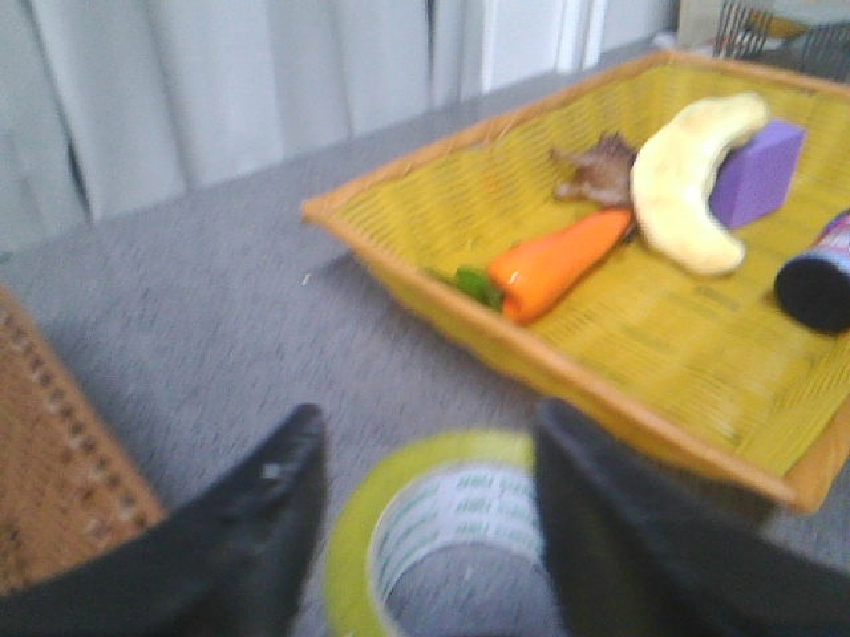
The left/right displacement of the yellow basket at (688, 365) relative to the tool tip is fifteen centimetres to the right.
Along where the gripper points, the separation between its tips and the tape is twelve centimetres.
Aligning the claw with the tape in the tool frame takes two centimetres to the right and nine centimetres down.
